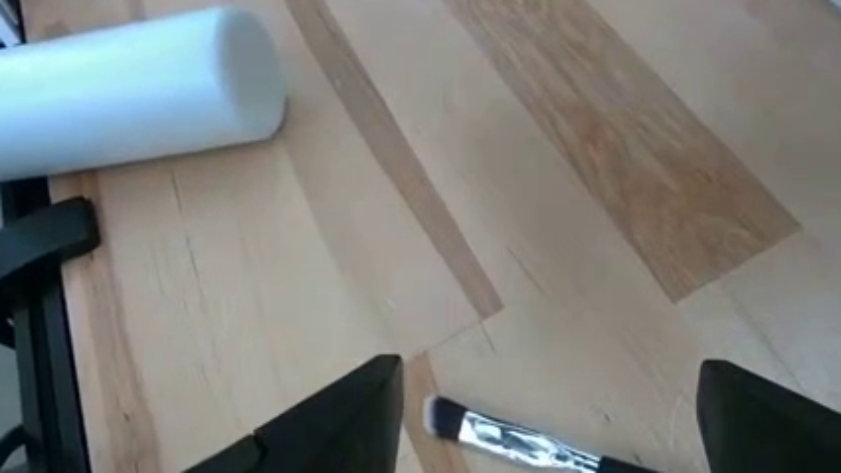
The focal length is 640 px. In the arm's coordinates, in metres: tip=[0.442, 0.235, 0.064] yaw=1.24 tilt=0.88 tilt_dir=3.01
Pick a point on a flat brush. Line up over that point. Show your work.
Flat brush: pixel (541, 450)
Where the gripper would land: (593, 468)
Gap right in the picture ≈ -0.015 m
Gap up in the picture ≈ 0.006 m
Picture right, in the arm's axes = (cos(yaw), sin(yaw)) = (cos(1.24), sin(1.24)) = (0.325, 0.946)
Picture up, in the arm's axes = (-sin(yaw), cos(yaw)) = (-0.946, 0.325)
Move = gap right * picture right + gap up * picture up = -0.015 * (0.325, 0.946) + 0.006 * (-0.946, 0.325) = (-0.011, -0.012) m
Target = tip + move = (0.442, 0.235) + (-0.011, -0.012) = (0.431, 0.223) m
Distance to move = sqrt((-0.011)^2 + (-0.012)^2) = 0.016 m
Lined up to begin with (within 0.02 m)? 0.016 < 0.02, so yes
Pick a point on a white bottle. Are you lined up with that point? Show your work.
White bottle: pixel (86, 94)
Where the gripper would land: (593, 468)
Gap right in the picture ≈ -0.168 m
Gap up in the picture ≈ 0.129 m
Picture right, in the arm's axes = (cos(yaw), sin(yaw)) = (cos(1.24), sin(1.24)) = (0.325, 0.946)
Picture up, in the arm's axes = (-sin(yaw), cos(yaw)) = (-0.946, 0.325)
Move = gap right * picture right + gap up * picture up = -0.168 * (0.325, 0.946) + 0.129 * (-0.946, 0.325) = (-0.177, -0.117) m
Target = tip + move = (0.442, 0.235) + (-0.177, -0.117) = (0.265, 0.118) m
Distance to move = sqrt((-0.177)^2 + (-0.117)^2) = 0.212 m
Lined up (within 0.02 m)? 0.212 >= 0.02, so no
